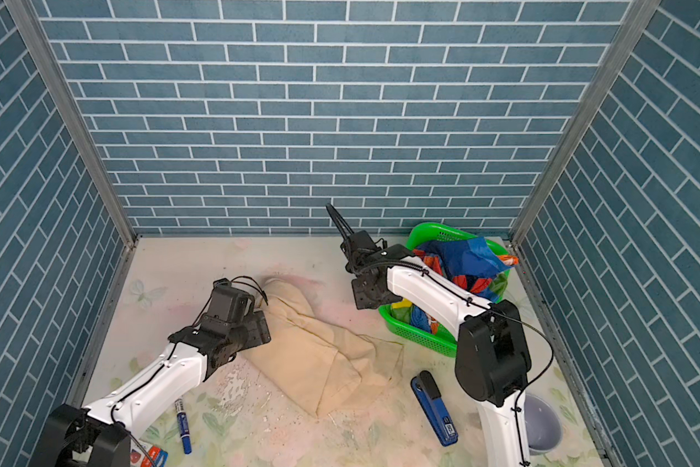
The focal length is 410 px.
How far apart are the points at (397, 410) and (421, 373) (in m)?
0.099
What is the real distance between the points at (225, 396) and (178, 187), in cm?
59.5
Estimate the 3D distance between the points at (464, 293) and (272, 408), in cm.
50.0
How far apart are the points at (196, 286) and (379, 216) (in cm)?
57.8
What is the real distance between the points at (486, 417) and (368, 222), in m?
0.743
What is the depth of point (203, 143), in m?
1.028
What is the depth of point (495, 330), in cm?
61.1
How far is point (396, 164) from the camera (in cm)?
107.9
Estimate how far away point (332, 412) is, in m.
0.890
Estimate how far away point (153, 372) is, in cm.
53.7
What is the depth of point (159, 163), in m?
1.078
